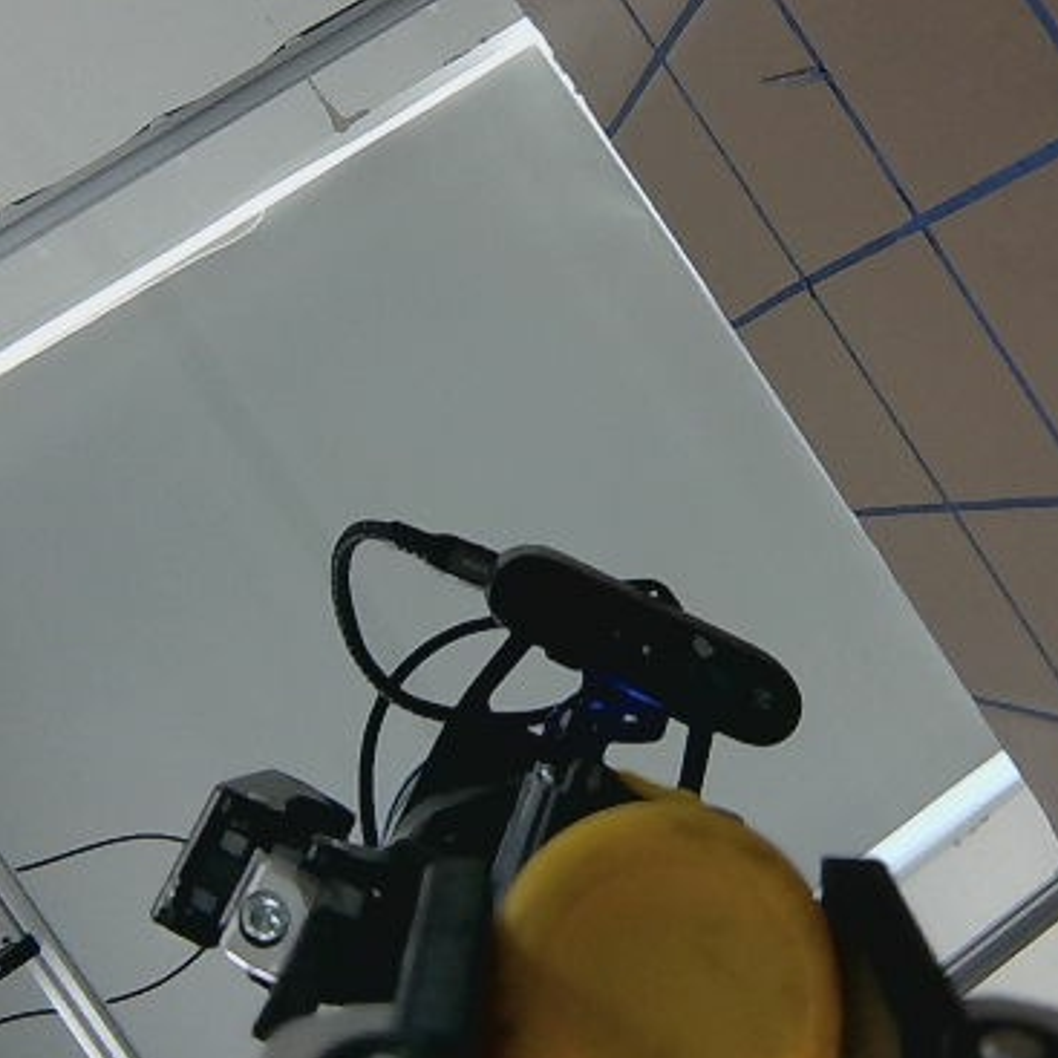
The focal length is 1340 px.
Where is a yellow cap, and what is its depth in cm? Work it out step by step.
Location: (670, 978)
Opposite edges: (497, 972), (834, 972)
Size in the image = 834 - 497 = 337 px
True size ≈ 3.5 cm
Distance from the camera = focal length * true size / size in the image = 1340 * 3.5 / 337 = 13.9 cm
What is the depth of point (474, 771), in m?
0.328
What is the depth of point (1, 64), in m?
2.244
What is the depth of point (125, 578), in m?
2.102
